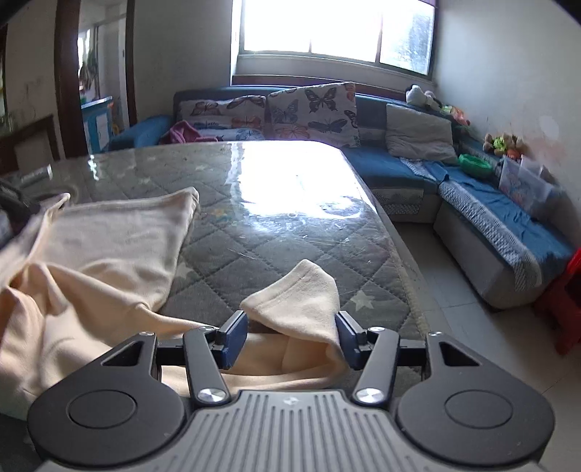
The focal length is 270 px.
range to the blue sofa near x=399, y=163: 1.58m
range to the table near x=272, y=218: 0.31m
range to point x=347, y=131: 1.73m
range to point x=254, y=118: 1.65m
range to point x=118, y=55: 2.65m
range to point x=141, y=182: 0.38m
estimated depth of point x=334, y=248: 0.27m
